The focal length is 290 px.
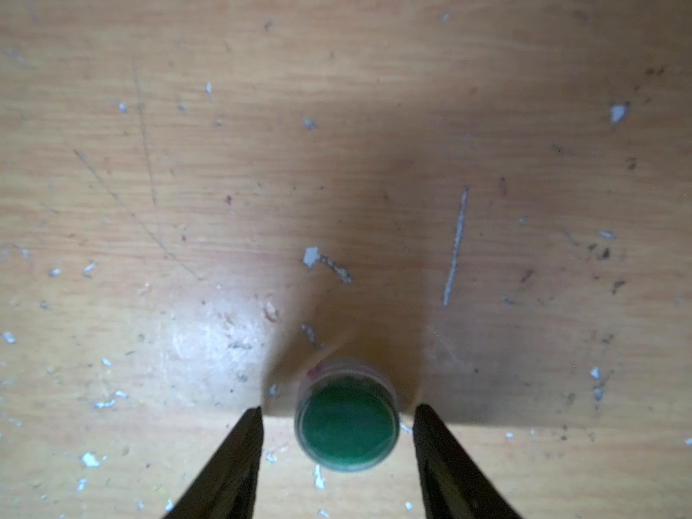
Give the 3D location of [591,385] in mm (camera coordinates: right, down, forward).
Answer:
(78, 38, 98)

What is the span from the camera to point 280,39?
0.230ft

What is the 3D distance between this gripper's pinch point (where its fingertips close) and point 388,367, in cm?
2.5

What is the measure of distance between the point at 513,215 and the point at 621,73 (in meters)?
0.038

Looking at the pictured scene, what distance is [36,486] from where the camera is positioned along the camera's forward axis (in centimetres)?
10.9

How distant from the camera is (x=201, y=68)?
7.1 centimetres

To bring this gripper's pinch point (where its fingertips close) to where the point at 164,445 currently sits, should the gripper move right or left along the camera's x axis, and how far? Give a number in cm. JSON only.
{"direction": "left", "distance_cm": 6.2}

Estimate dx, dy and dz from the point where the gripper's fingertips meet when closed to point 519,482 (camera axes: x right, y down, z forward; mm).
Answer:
(67, 25, 13)

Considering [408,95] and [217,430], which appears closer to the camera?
[408,95]

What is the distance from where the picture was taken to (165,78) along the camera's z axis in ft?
0.235

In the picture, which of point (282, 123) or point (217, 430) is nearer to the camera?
point (282, 123)

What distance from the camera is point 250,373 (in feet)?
0.311

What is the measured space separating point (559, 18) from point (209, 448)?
0.516ft

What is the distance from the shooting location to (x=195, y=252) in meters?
0.084

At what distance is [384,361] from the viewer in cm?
9.4

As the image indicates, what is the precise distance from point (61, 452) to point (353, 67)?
160 mm

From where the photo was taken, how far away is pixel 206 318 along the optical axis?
0.089 m

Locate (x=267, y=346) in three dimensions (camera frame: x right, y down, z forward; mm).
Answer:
(-25, 26, 92)

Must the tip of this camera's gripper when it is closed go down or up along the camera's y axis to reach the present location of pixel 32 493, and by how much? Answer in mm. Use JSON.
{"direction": "down", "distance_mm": 37}

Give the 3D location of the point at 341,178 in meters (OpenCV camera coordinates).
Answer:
(-0.002, -0.020, 0.079)

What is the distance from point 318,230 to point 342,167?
0.69 inches

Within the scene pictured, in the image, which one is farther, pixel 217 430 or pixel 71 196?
pixel 217 430

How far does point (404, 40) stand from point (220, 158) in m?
0.054

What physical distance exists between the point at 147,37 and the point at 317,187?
2.13 inches

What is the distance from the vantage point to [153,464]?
10.6 cm
